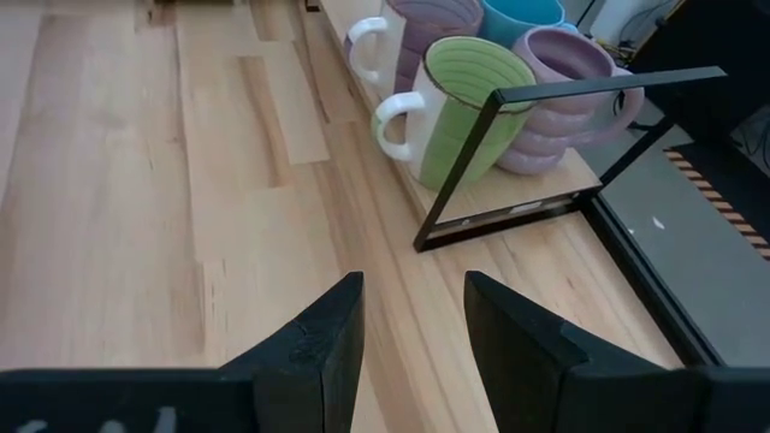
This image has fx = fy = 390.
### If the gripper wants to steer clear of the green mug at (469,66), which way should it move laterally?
Left

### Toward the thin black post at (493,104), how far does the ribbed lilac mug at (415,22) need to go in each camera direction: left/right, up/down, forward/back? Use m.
0.036 metres right, 0.087 metres down, 0.083 metres back

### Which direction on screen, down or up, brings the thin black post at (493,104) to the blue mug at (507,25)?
Up

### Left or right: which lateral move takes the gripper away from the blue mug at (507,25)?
Left

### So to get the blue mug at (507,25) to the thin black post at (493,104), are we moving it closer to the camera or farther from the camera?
Closer

